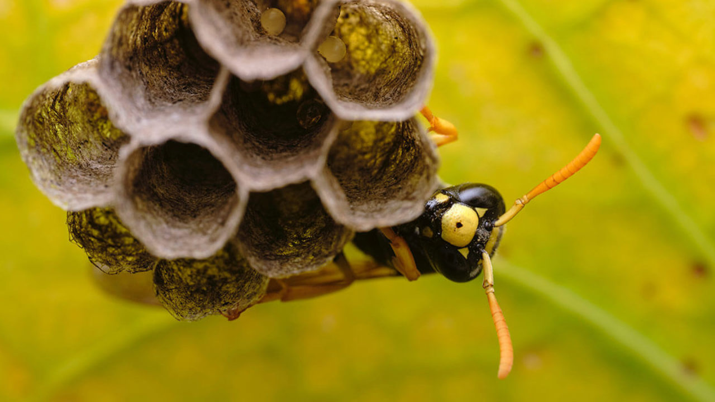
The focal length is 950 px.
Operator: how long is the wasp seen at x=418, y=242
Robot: 2.0 cm
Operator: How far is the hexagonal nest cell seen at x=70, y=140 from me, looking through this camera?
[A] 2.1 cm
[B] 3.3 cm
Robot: B
